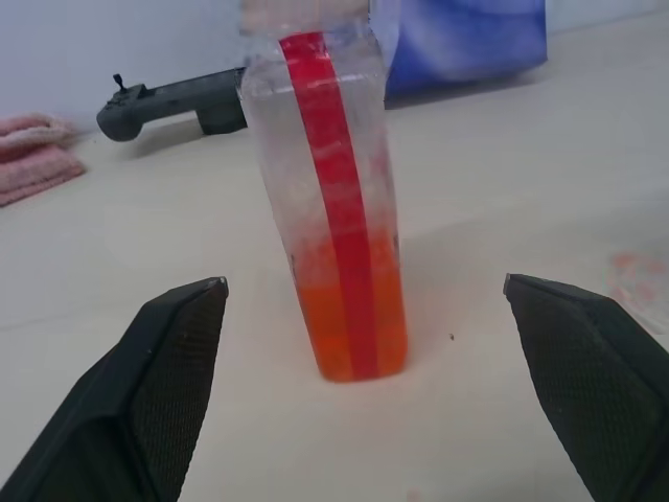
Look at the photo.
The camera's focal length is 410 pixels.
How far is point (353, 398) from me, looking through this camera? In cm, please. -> The distance between the lens and point (353, 398) is 18.7 cm.
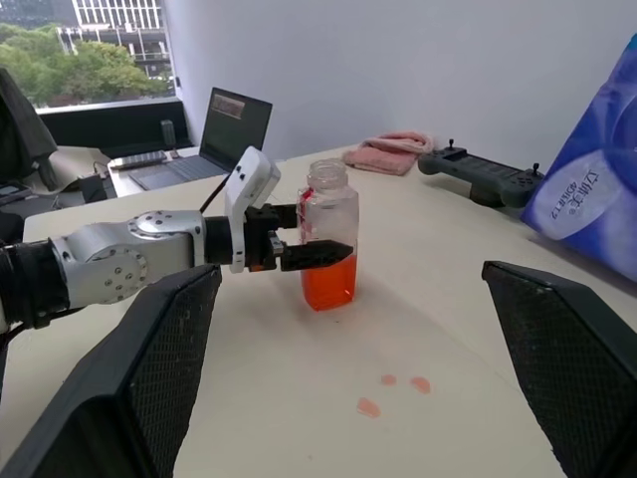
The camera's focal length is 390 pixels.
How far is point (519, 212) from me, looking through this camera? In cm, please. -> The distance between the lens and point (519, 212) is 63.6 cm.
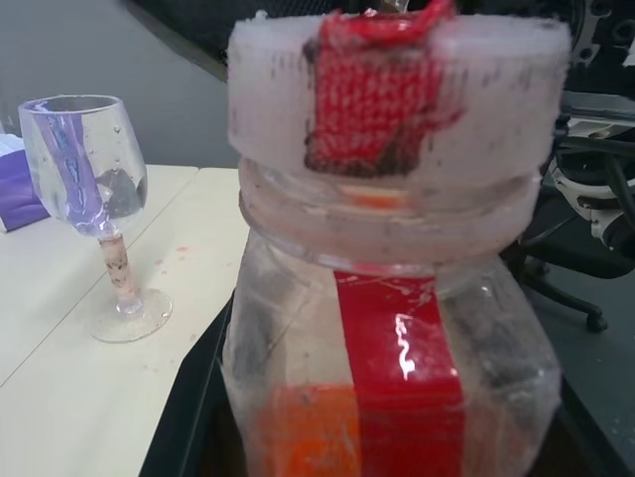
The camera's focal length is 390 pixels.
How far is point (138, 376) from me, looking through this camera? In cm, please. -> The distance between the lens and point (138, 376) is 28.9 cm.
